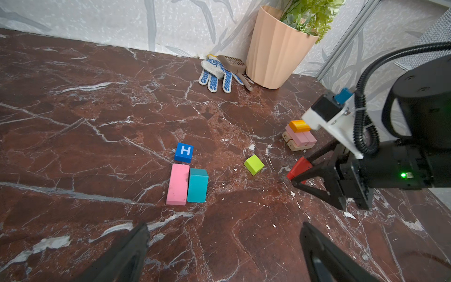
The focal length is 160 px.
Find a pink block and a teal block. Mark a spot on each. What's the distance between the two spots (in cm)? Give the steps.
Pink block: at (177, 191), depth ≈ 24.6 cm
Teal block: at (198, 184), depth ≈ 25.7 cm
Difference in the image plane ≈ 3.1 cm
Depth difference = 25.7 - 24.6 = 1.1 cm
Straight-line distance = sqrt(difference in the image plane^2 + depth difference^2) = sqrt(3.1^2 + 1.1^2) = 3.3 cm
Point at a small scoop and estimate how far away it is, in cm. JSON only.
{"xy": [234, 65], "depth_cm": 55.0}
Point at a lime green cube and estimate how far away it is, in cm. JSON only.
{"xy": [254, 165], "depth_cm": 32.3}
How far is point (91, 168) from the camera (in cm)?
24.3
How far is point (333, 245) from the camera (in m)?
0.072
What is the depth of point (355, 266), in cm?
6.2
